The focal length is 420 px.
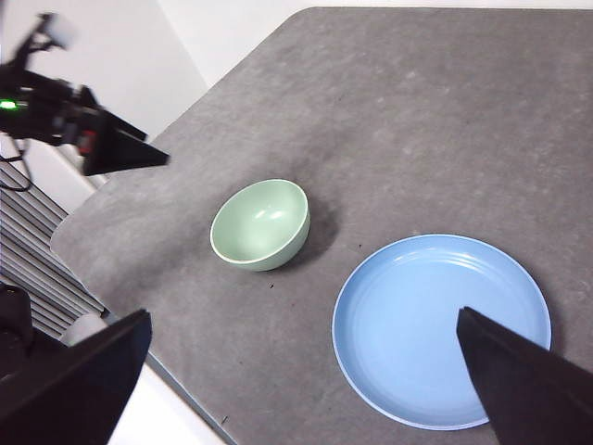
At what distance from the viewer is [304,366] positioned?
44.2 centimetres

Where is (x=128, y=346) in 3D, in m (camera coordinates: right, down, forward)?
(-0.046, 0.033, 0.109)

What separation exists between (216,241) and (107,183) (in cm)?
37.9

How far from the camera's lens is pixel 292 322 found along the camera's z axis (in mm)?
480

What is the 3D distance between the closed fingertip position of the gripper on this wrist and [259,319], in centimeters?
38.9

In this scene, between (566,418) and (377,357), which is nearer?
(566,418)

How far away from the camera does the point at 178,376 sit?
1.598 ft

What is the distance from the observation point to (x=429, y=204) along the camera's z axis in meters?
0.516

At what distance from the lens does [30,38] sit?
383 millimetres

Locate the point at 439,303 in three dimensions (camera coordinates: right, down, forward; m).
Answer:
(0.140, 0.085, 0.432)

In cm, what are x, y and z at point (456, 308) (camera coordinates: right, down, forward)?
(15.4, 8.8, 42.4)

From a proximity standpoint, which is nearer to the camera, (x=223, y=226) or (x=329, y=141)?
(x=223, y=226)

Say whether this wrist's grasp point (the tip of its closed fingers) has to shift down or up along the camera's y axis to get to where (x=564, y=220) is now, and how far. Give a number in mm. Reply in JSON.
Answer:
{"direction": "up", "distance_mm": 31}

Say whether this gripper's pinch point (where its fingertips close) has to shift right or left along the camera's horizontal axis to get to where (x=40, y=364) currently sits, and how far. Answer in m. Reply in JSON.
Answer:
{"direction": "left", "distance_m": 0.058}

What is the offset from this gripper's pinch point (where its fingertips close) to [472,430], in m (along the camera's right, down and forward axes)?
(0.142, 0.149, 0.234)

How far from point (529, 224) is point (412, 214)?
12.6 cm

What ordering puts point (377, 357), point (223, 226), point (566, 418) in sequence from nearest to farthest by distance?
point (566, 418) < point (377, 357) < point (223, 226)

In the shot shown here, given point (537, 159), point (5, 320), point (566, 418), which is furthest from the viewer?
point (537, 159)

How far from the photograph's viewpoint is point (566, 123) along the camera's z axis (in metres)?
0.521

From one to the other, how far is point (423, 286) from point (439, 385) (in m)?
0.103

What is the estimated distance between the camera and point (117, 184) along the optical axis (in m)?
0.797

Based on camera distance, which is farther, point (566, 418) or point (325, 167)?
point (325, 167)

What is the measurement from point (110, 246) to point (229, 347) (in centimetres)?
32.0

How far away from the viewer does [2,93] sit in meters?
0.376

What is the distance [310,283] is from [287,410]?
0.144m

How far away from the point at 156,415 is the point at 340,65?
2.121 feet

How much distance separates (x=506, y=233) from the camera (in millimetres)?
458
